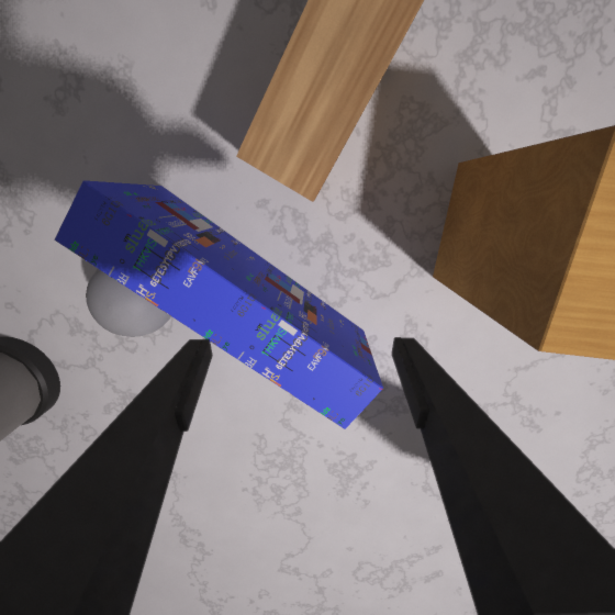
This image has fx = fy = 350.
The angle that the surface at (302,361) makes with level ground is 0 degrees.
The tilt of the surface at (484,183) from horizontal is 90 degrees.
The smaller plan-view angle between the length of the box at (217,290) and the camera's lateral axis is 36 degrees.
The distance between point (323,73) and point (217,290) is 13 centimetres.
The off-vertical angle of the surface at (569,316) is 90 degrees.
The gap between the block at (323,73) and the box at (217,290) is 6 centimetres.
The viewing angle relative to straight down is 18 degrees.
